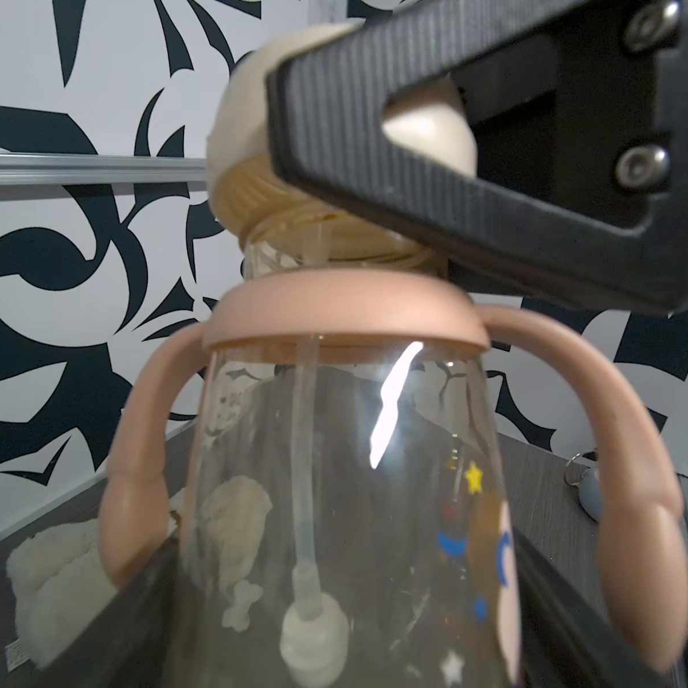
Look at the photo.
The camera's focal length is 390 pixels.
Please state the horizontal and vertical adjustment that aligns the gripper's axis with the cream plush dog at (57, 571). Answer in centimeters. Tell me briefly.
You'd move 23.7 cm left and 22.7 cm down.
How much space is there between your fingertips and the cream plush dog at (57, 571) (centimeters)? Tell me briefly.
My estimate: 35.7 cm.
